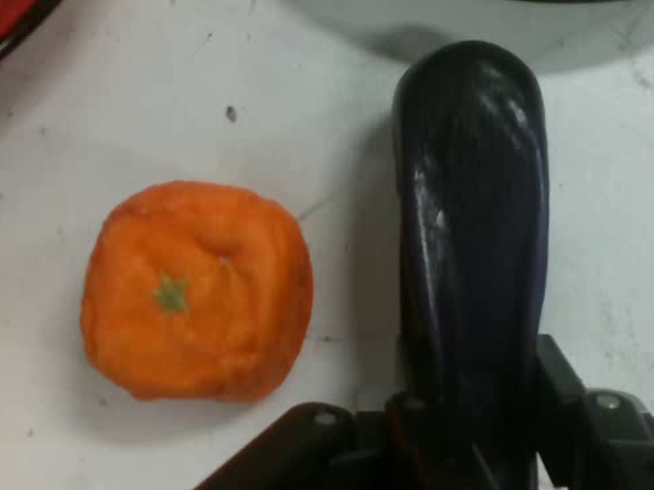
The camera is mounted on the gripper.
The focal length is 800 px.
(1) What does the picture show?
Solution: A black gripper is at the lower end of a dark eggplant, beside an orange fruit on a marked white surface.
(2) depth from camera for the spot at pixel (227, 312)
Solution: 0.187m
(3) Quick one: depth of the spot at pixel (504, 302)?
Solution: 0.170m
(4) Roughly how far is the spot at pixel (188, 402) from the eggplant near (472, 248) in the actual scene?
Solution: 0.105m
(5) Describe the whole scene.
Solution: A dark, glossy eggplant lies lengthwise on a scuffed white surface, with its lower end between the black jaws of a gripper. To its left is a wrinkled orange fruit with a small green mark on it. Parts of a red object with a dark rim and another dark object show at the top edge.
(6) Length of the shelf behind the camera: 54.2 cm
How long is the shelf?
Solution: The shelf is 54.2 cm long.
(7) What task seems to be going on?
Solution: Gripping an eggplant
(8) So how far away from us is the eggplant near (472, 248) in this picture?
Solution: 0.171m
